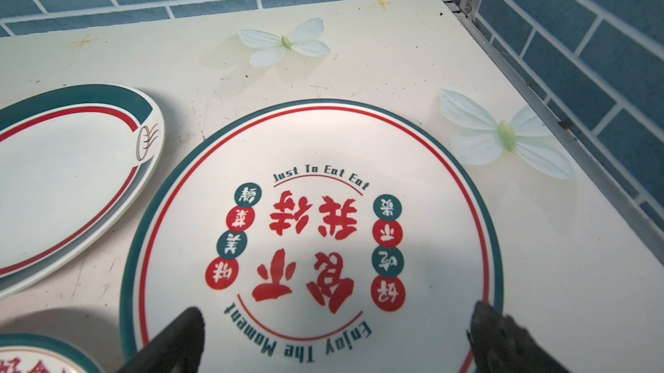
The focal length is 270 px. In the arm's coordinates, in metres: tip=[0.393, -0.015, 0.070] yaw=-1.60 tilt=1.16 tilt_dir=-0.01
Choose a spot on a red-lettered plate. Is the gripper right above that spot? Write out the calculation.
Red-lettered plate: pixel (316, 224)
Going straight down, the gripper lands at: (334, 346)
Offset right in the image ≈ -0.011 m
Offset up in the image ≈ 0.065 m
Image right, in the arm's axes = (cos(yaw), sin(yaw)) = (cos(-1.60), sin(-1.60)) = (-0.029, -1.000)
Image up, in the arm's axes = (-sin(yaw), cos(yaw)) = (1.000, -0.029)
Move = offset right * image right + offset up * image up = -0.011 * (-0.029, -1.000) + 0.065 * (1.000, -0.029) = (0.065, 0.009) m
Target = tip + move = (0.393, -0.015) + (0.065, 0.009) = (0.458, -0.006) m
Length of the move = sqrt(0.065^2 + 0.009^2) = 0.066 m
Lined up (within 0.02 m)? 0.066 >= 0.02, so no
